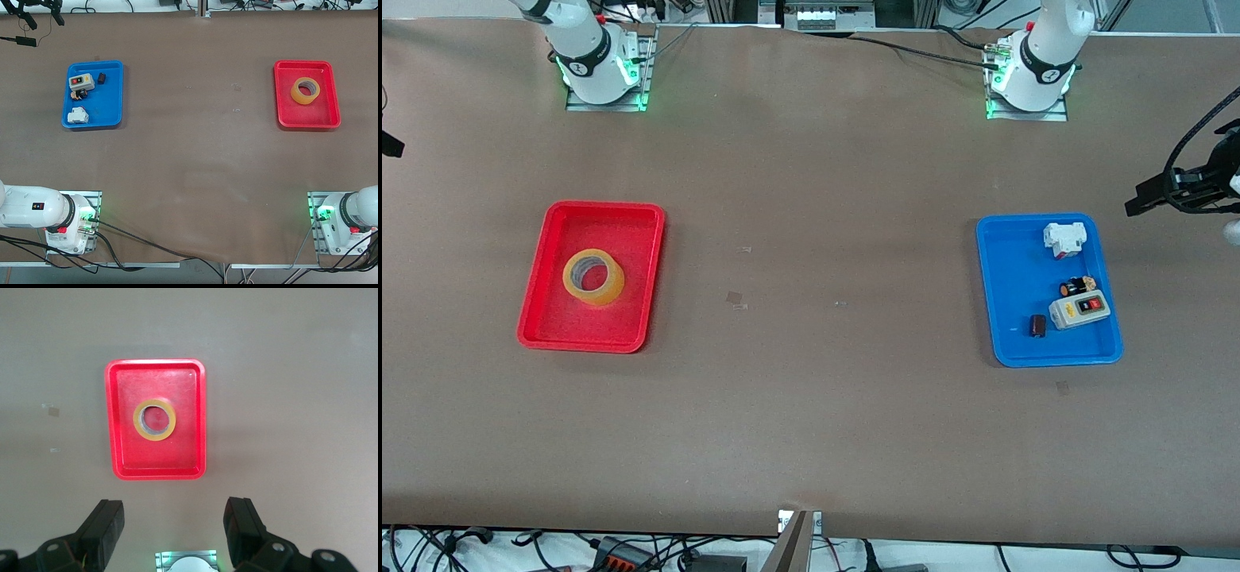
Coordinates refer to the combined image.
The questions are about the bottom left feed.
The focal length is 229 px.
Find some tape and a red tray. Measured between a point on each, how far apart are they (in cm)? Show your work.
Tape: pixel (154, 436), depth ≈ 61.3 cm
Red tray: pixel (127, 459), depth ≈ 67.0 cm
Gap across the image ≈ 11.2 cm
Depth gap = 67.0 - 61.3 = 5.7 cm
Distance = √(gap across the image² + depth gap²) = √(11.2² + 5.7²) = 12.6 cm
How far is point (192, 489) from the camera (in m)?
0.689
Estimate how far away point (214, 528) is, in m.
0.715
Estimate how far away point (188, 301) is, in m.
0.588
